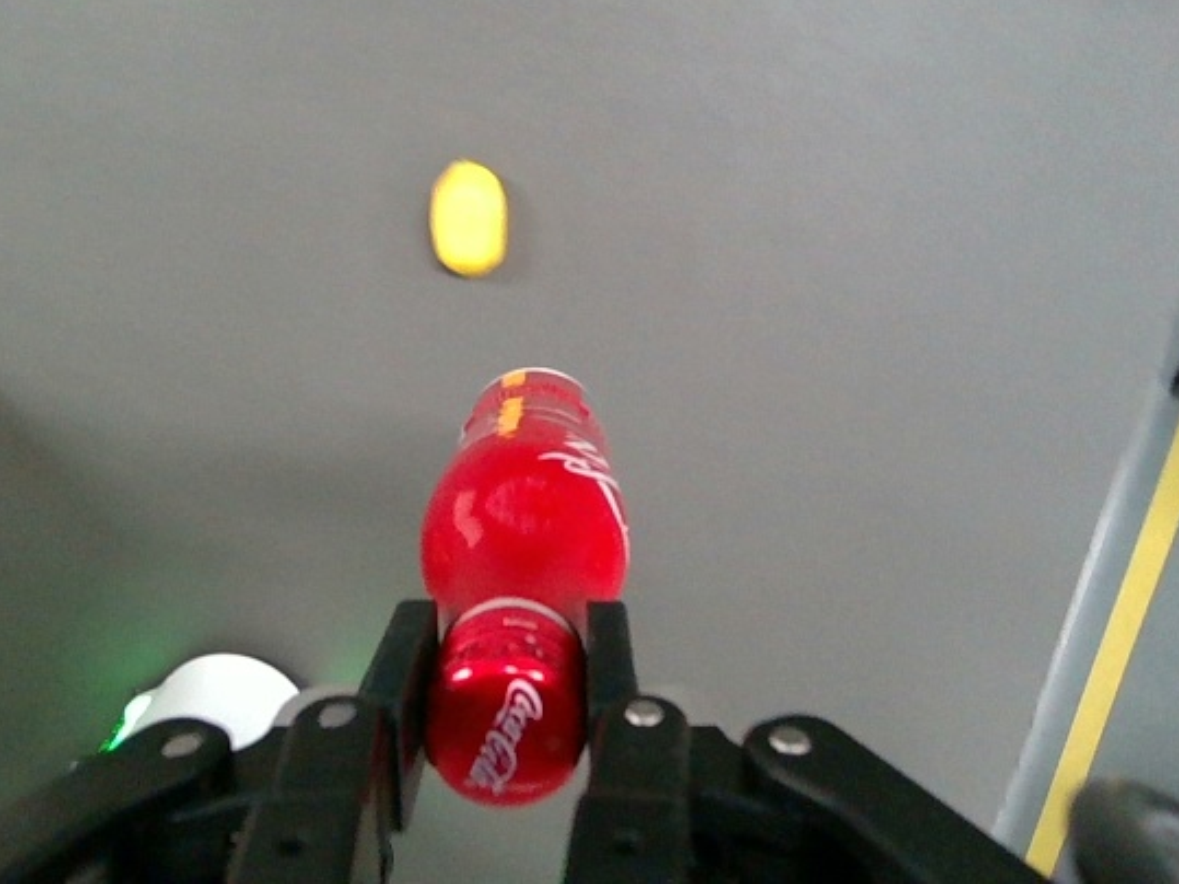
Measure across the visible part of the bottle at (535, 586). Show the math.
Actual span ≈ 4.0 cm
Edge pixels: (427, 586), (620, 586)
Span in the image = 620 − 427 = 193 px
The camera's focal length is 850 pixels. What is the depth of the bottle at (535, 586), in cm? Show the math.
Distance from the camera = focal length × actual span ÷ span in the image = 850 × 4.0 ÷ 193 = 17.6 cm
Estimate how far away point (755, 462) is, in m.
0.678
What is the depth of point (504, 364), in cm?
67.0
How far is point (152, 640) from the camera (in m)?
0.730
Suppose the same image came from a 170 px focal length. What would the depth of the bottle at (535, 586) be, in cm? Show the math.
Distance from the camera = focal length × actual span ÷ span in the image = 170 × 4.0 ÷ 193 = 3.5 cm
